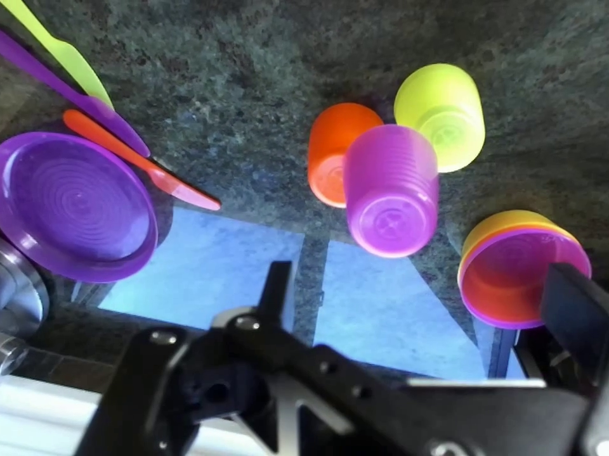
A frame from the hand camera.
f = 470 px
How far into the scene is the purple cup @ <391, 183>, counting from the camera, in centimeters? 28.4
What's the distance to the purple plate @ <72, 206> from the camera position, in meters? 0.528
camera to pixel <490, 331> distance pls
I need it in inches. 21.8
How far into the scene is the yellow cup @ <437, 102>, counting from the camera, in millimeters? 345
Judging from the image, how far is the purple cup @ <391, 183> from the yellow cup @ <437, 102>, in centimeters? 10.2
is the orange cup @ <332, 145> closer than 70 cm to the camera yes
